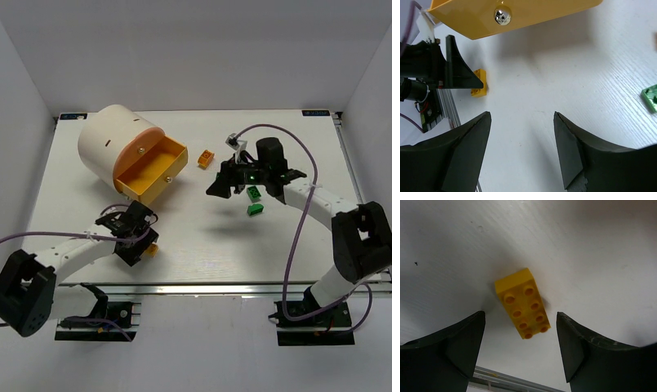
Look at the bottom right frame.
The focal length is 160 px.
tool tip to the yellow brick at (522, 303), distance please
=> Right now, the yellow brick at (522, 303) is 0.022 metres from the gripper tips.
